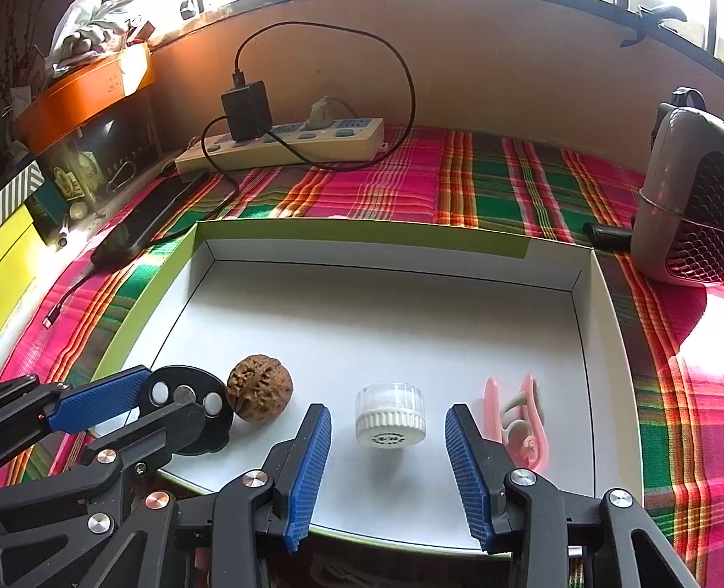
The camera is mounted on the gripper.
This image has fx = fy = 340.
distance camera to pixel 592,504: 2.2 in
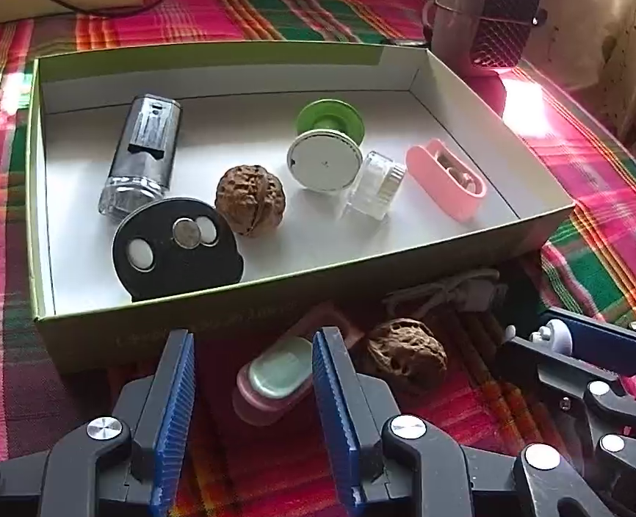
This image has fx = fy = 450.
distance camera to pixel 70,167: 6.9 in
